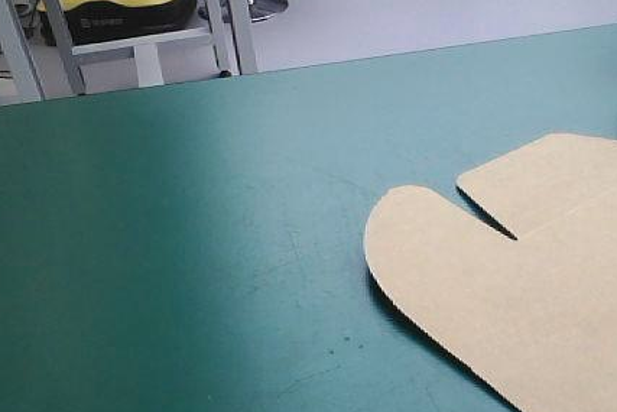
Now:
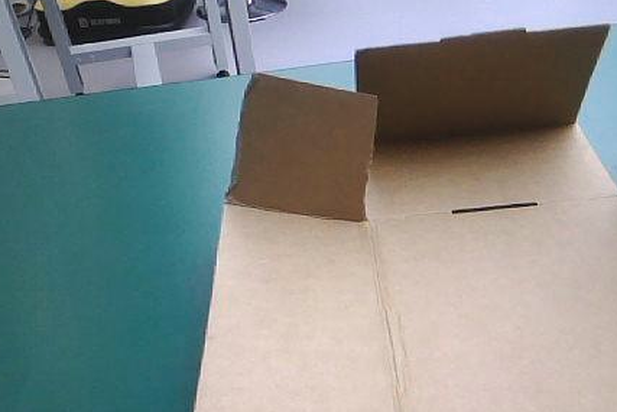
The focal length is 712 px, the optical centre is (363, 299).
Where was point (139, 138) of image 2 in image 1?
[142, 137]
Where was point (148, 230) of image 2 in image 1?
[151, 230]
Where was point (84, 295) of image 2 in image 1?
[87, 295]
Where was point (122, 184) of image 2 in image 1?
[124, 184]
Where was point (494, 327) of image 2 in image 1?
[499, 327]
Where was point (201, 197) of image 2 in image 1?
[204, 197]
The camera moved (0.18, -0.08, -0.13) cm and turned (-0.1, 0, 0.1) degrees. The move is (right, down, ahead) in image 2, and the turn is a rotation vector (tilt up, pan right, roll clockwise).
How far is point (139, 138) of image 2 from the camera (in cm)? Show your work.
Match in image 1: (142, 137)
Lens distortion: small
Without the rotation = (142, 137) rotated by (0.1, 0, -0.1) degrees = (142, 136)
Disparity in x = 142 - 139 = 3 px, too small to triangulate
Estimated depth ≈ 63.2 cm
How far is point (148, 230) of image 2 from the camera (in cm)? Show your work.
Match in image 1: (151, 230)
Lens distortion: small
Without the rotation = (151, 230) rotated by (0.1, 0, -0.1) degrees = (151, 229)
Disparity in x = 151 - 148 = 3 px, too small to triangulate
Estimated depth ≈ 50.9 cm
